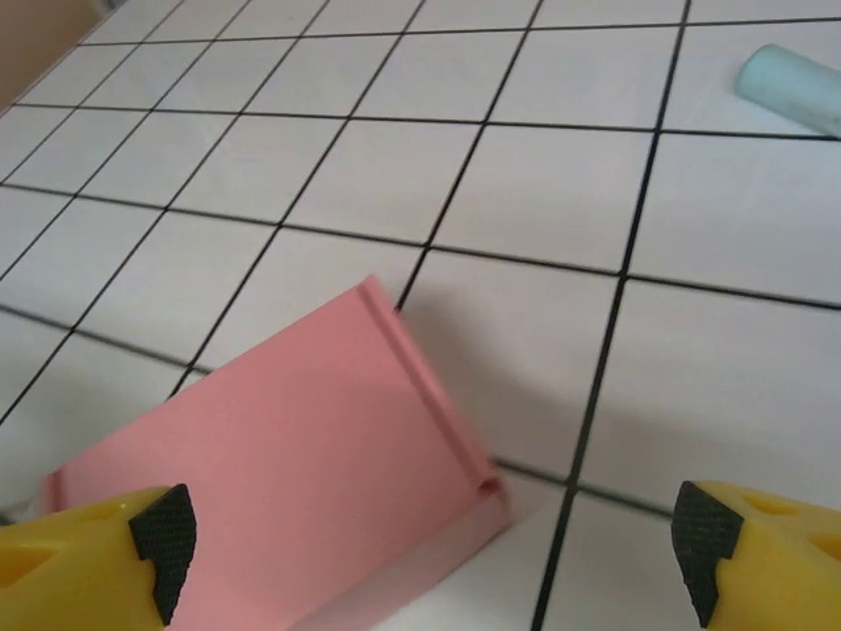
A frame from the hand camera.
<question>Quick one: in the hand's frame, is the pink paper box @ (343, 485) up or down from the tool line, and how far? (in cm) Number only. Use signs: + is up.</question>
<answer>-5.4</answer>
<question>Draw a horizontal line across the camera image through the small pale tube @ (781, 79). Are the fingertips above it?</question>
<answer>no</answer>
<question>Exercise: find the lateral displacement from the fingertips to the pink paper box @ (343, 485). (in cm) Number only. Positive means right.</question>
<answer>-2.8</answer>
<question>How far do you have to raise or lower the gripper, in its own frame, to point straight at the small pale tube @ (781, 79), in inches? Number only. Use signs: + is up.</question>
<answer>2.6</answer>
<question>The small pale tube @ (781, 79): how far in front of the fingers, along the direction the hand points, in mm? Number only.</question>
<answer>212</answer>
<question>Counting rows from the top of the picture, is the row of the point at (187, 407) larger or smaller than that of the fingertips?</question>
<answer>smaller</answer>
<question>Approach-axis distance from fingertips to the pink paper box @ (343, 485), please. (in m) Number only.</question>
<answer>0.063</answer>
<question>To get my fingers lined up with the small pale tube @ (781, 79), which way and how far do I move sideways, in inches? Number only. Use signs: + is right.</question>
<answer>6.9</answer>
